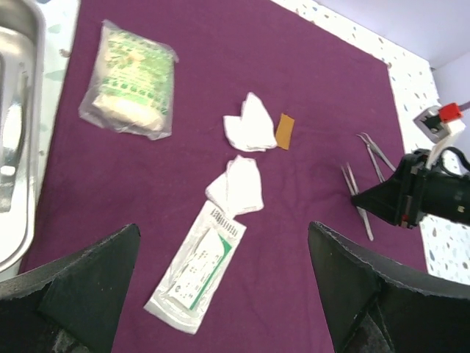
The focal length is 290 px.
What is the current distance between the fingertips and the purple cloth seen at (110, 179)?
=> 18.1 cm
